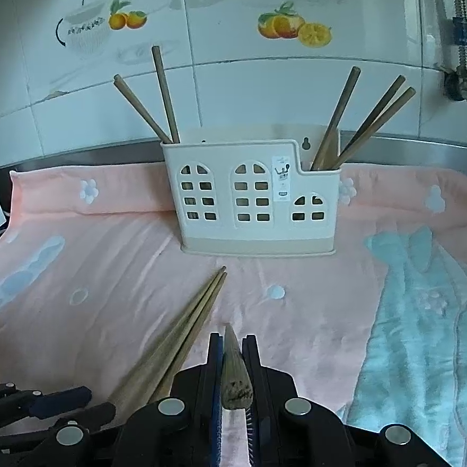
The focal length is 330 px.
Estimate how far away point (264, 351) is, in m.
0.274
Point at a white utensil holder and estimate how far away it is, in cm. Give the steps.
Location: (245, 197)
Opposite edges: (172, 193), (338, 189)
Size in the image = √((338 - 172)² + (193 - 189)²) = 166 px
Actual size ≈ 18.7 cm
Distance = focal length · actual size / size in the image = 330 · 18.7 / 166 = 37.2 cm
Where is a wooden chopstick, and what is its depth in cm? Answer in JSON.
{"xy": [121, 85], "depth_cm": 28.1}
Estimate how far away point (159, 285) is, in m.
0.365
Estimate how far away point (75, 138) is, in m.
0.513
